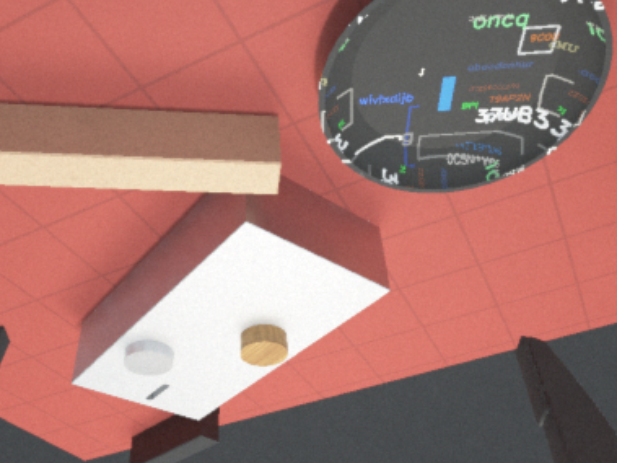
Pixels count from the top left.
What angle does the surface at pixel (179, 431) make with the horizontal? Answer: 90 degrees.
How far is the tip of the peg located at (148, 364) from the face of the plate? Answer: 0.7 cm.
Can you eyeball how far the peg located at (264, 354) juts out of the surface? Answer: 1.0 cm.
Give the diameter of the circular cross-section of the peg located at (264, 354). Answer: 2.5 cm.
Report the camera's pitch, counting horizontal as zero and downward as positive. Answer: 41 degrees.
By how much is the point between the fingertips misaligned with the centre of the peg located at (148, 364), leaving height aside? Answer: 20.6 cm.
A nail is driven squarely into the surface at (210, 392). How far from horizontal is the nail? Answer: 90 degrees.
